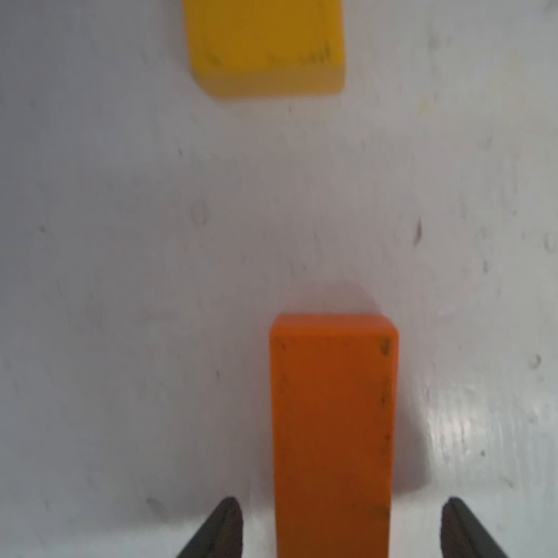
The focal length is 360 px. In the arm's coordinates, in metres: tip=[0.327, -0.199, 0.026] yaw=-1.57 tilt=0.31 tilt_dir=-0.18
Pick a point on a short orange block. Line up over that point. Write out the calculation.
Short orange block: at (330, 433)
Going straight down, the gripper lands at: (323, 505)
Offset right in the image ≈ 0.001 m
Offset up in the image ≈ 0.026 m
Image right, in the arm's axes = (cos(yaw), sin(yaw)) = (cos(-1.57), sin(-1.57)) = (0.001, -1.000)
Image up, in the arm's axes = (-sin(yaw), cos(yaw)) = (1.000, 0.001)
Move = offset right × image right + offset up × image up = 0.001 × (0.001, -1.000) + 0.026 × (1.000, 0.001) = (0.026, -0.001) m
Goal = tip + move = (0.327, -0.199) + (0.026, -0.001) = (0.353, -0.200) m
Length of the move = √(0.026² + (-0.001)²) = 0.026 m
Lined up before the move (within 0.02 m)? 0.026 ≥ 0.02, so no
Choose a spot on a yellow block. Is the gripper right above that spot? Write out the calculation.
Yellow block: at (264, 20)
Going straight down, the gripper lands at: (323, 505)
Offset right in the image ≈ -0.011 m
Offset up in the image ≈ 0.101 m
Image right, in the arm's axes = (cos(yaw), sin(yaw)) = (cos(-1.57), sin(-1.57)) = (0.001, -1.000)
Image up, in the arm's axes = (-sin(yaw), cos(yaw)) = (1.000, 0.001)
Move = offset right × image right + offset up × image up = -0.011 × (0.001, -1.000) + 0.101 × (1.000, 0.001) = (0.101, 0.011) m
Goal = tip + move = (0.327, -0.199) + (0.101, 0.011) = (0.428, -0.188) m
Length of the move = √(0.101² + 0.011²) = 0.102 m
Lined up (within 0.02 m)? 0.102 ≥ 0.02, so no
